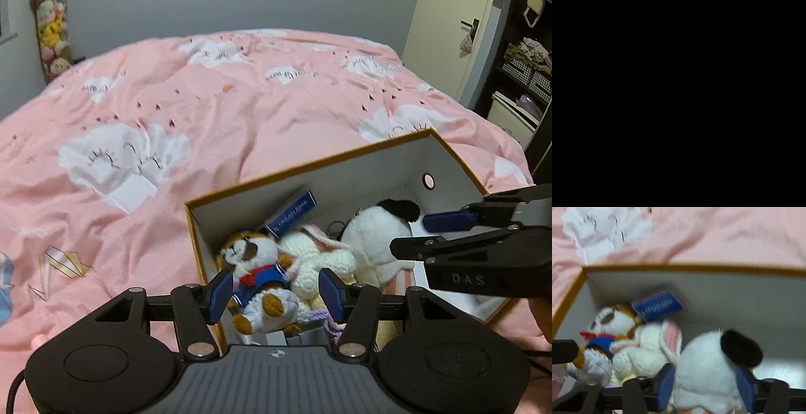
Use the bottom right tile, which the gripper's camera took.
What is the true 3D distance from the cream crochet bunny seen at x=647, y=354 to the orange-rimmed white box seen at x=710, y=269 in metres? 0.102
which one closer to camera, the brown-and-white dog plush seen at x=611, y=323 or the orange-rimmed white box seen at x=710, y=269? orange-rimmed white box
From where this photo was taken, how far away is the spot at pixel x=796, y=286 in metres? 0.196
